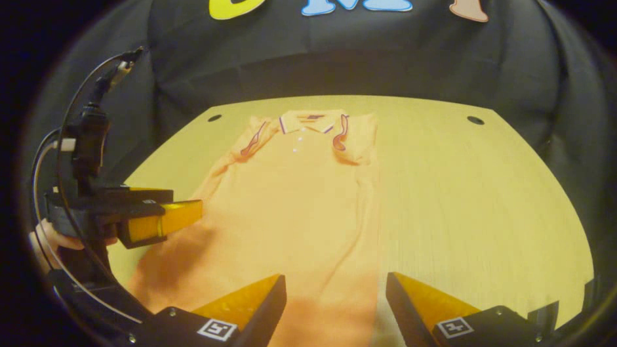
How far away does the spot at pixel x=324, y=342 sit from the point where this was shot, in cm? No need to be exact. Say it as you would aloud.

fourteen centimetres

Estimate the camera's range to the spot at pixel x=164, y=152. Measure in cm. No need to be exact. Say it as you would aloud.

fifty-four centimetres

Checking: how far is the spot at pixel x=179, y=82 from my camera right now, in cm? No need to be exact. Say it as you would aloud.

seventy-seven centimetres

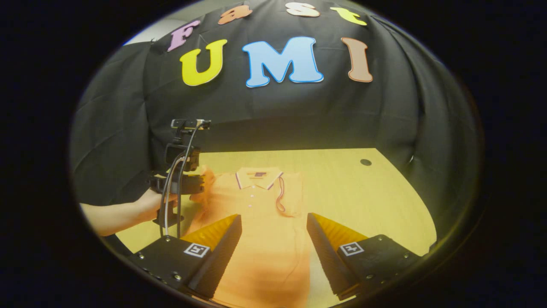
How far away does the spot at pixel x=386, y=166 sit from the point where this was shot, in cm? No need to be exact. Say it as you would aloud.

forty-four centimetres

Estimate the camera's range to the spot at pixel x=176, y=92. Measure in cm. No need to be exact. Say it as you would aloud.

fifty-six centimetres

Checking: how far is the spot at pixel x=246, y=143 from my camera right now, in cm? No need to be exact. Say it as you would aloud.

sixty-nine centimetres

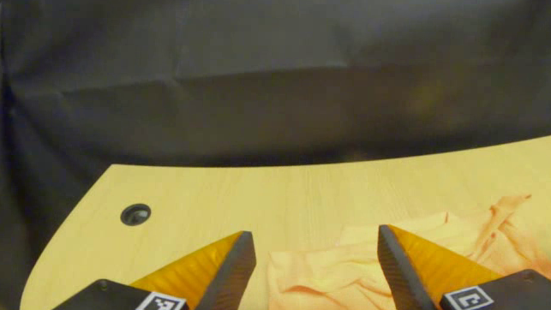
How far away does the spot at pixel x=338, y=18 sit from the point where this was shot, in cm? No need to be exact. Say it as you would aloud.

thirty-six centimetres

Estimate the camera's range to the spot at pixel x=424, y=45. Measure in cm. No need to be exact. Say it as you would aloud.

thirty-six centimetres

Checking: how far is the spot at pixel x=396, y=171 from my camera right now, in cm? No need to be exact. Say it as you would aloud.

forty-three centimetres

